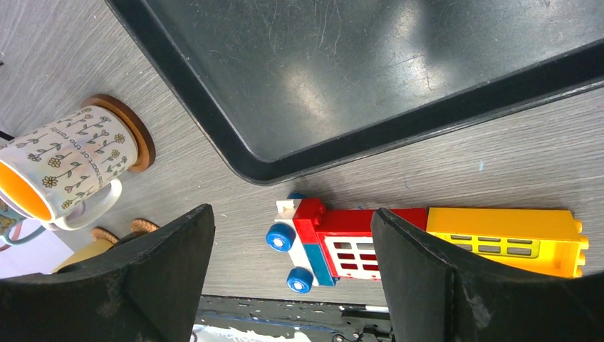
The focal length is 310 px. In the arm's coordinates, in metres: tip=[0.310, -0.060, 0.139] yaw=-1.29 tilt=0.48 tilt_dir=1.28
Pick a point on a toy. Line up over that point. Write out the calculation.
Toy: at (529, 239)
Going straight down, the gripper lands at: (359, 110)
Gap right in the picture ≈ 0.137 m
Gap up in the picture ≈ -0.060 m
Picture right, in the arm's axes = (cos(yaw), sin(yaw)) = (cos(-1.29), sin(-1.29)) = (0.277, -0.961)
Picture up, in the arm's axes = (-sin(yaw), cos(yaw)) = (0.961, 0.277)
Move = gap right × picture right + gap up × picture up = 0.137 × (0.277, -0.961) + (-0.060) × (0.961, 0.277) = (-0.020, -0.148) m
Target = tip + move = (0.310, -0.060) + (-0.020, -0.148) = (0.290, -0.208) m
Length of the move = √((-0.020)² + (-0.148)²) = 0.149 m
Already lined up (within 0.02 m)? 0.149 ≥ 0.02, so no
